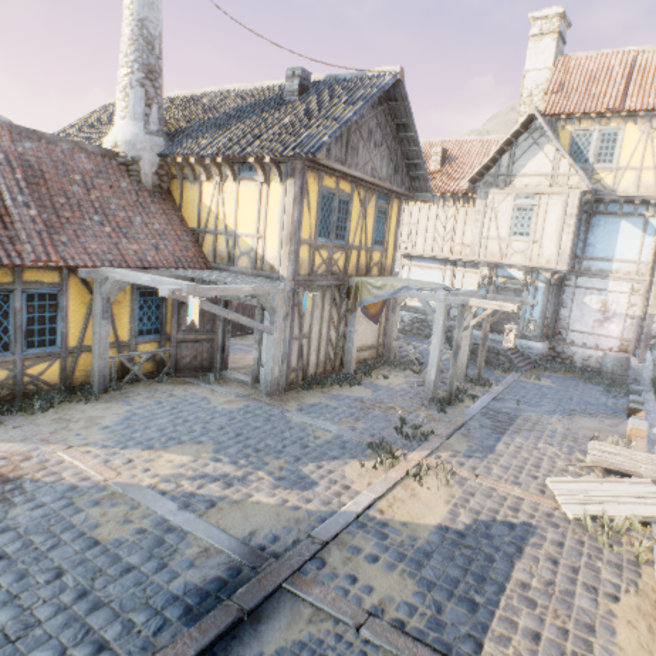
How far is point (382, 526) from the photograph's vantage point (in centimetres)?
666

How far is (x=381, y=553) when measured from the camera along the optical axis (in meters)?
6.07

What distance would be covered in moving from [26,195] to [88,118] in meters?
10.5

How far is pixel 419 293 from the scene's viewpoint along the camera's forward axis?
12.4 metres

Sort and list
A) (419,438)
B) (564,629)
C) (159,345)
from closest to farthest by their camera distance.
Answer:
(564,629) < (419,438) < (159,345)

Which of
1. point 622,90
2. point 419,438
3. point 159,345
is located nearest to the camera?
point 419,438

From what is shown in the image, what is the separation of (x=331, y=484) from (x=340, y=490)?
0.22 metres

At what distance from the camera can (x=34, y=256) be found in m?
9.29

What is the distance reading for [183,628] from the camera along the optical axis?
15.7 ft

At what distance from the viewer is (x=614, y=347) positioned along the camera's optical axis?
672 inches

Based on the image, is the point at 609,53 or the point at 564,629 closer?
the point at 564,629

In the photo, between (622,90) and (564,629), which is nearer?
(564,629)

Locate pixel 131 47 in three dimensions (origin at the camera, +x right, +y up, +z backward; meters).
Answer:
(-5.14, 7.45, -12.39)

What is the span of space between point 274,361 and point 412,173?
8.03 metres

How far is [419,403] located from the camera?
1217 centimetres

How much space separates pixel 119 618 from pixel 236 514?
2.03m

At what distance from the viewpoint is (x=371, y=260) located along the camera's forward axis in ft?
47.6

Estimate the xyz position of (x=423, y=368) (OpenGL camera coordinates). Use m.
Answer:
(3.49, -1.43, -16.02)

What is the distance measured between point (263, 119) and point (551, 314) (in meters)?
13.6

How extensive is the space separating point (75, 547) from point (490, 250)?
1726 cm

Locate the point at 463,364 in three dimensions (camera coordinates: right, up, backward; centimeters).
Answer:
(451, -117, -1462)

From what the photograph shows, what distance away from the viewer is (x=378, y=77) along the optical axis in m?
12.4

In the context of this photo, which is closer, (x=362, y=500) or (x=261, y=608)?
(x=261, y=608)
